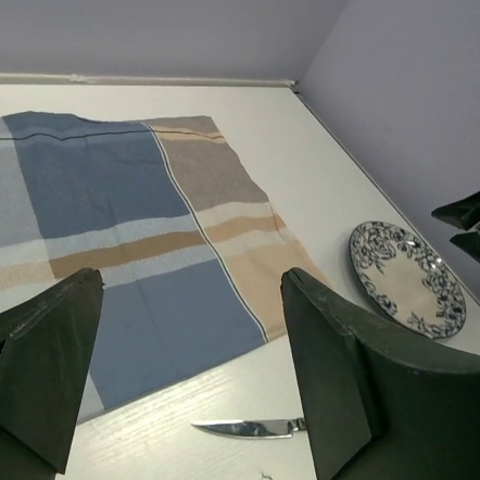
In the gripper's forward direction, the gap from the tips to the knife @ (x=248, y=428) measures 3.2 cm.
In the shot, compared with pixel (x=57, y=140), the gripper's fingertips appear lower.
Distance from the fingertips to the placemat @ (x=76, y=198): 42.3 cm.
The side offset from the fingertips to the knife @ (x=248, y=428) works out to 4.8 cm to the right.
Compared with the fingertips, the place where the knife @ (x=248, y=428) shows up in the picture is lower.
